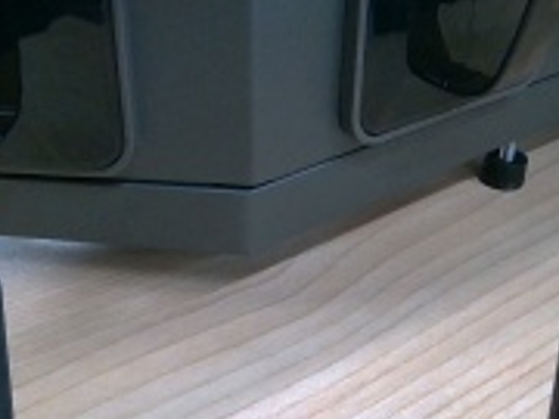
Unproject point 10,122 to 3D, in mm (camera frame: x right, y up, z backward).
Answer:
(-73, 23, -180)

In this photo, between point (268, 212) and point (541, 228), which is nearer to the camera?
point (268, 212)

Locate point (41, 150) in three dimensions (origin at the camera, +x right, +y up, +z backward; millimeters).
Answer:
(-66, 16, -184)

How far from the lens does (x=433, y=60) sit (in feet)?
0.665

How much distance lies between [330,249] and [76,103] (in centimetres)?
10.3

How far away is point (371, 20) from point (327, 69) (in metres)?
0.017

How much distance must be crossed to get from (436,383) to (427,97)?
8.5 cm

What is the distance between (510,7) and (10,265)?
17.0 centimetres

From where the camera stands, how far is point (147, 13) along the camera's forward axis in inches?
6.65

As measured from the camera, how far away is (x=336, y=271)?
0.228 metres

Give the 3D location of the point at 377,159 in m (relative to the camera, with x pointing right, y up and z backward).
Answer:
(0.030, 0.015, -0.220)

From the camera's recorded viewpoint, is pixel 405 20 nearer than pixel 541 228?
Yes

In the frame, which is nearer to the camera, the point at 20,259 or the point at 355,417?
the point at 355,417

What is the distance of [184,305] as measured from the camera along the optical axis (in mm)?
207

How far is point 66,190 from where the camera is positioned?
19.3cm

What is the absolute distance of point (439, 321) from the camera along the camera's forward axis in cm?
20.9

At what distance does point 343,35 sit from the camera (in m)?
0.189

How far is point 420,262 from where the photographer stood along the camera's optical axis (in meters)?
0.235

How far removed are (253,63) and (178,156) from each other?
0.033 metres

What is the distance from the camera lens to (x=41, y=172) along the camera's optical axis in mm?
188

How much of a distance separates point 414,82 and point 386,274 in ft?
0.206
